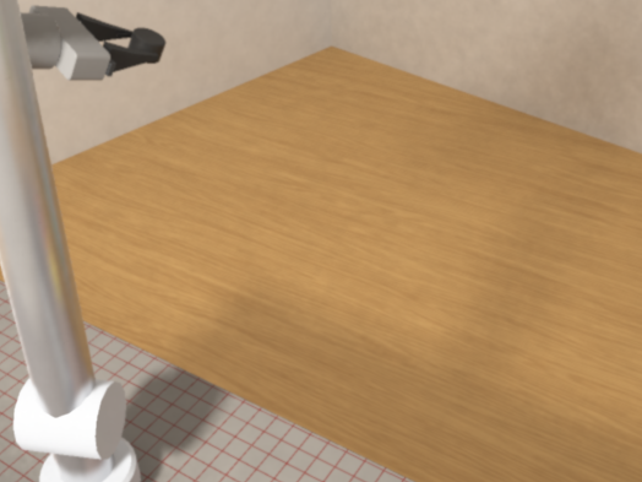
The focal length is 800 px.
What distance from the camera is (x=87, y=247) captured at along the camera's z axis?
2.666 m

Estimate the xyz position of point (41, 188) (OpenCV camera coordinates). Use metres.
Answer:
(-0.202, -0.038, 0.568)

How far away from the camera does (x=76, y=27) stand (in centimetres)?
74.4

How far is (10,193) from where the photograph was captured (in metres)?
0.557

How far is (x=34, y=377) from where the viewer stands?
647 millimetres

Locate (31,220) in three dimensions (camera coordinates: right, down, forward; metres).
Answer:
(-0.210, -0.015, 0.572)

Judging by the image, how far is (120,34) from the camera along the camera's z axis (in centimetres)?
80.4

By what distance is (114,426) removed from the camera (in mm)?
702

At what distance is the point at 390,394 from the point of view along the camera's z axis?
2.091m

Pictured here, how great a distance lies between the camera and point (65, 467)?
0.703 meters

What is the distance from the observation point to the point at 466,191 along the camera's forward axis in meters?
2.874

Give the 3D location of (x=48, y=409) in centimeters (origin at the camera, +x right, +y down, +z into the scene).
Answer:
(-22.8, 14.1, 66.2)

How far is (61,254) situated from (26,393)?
0.151 m
